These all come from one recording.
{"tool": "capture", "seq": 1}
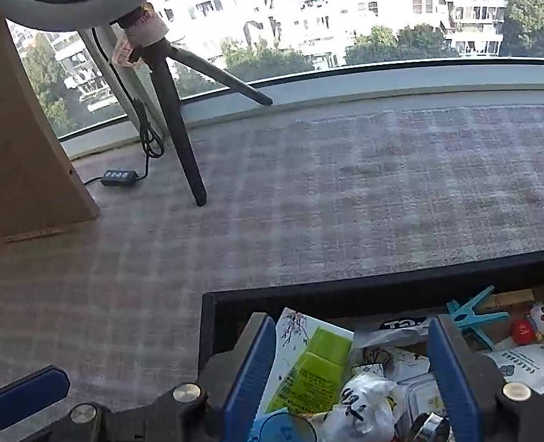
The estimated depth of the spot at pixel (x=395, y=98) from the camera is 17.6 inches.
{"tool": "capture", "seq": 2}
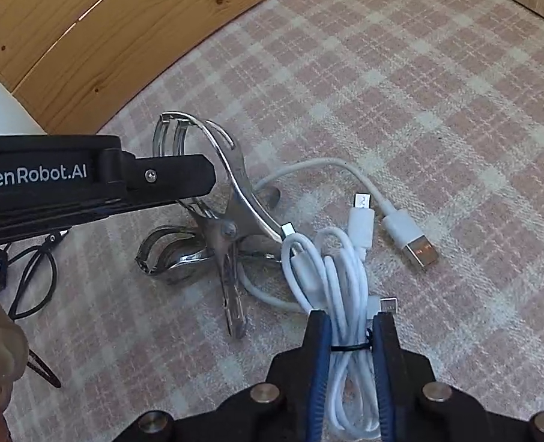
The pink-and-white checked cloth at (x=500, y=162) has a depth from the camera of 5.8 inches.
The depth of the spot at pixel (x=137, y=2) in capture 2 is 9.6 inches.
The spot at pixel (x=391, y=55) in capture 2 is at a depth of 7.8 inches.
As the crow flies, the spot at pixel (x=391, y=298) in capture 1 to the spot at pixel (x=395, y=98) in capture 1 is 11.2 inches.
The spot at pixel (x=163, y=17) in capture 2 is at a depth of 10.1 inches.
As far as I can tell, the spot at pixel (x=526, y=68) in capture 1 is 15.7 inches from the camera.
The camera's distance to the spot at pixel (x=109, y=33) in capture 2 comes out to 10.1 inches.
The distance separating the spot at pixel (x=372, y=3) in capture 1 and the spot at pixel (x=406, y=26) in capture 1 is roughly 2.2 inches.
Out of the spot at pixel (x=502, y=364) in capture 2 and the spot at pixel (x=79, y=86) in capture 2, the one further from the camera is the spot at pixel (x=79, y=86) in capture 2.
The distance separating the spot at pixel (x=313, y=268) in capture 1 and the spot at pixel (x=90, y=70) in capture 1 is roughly 17.5 inches.
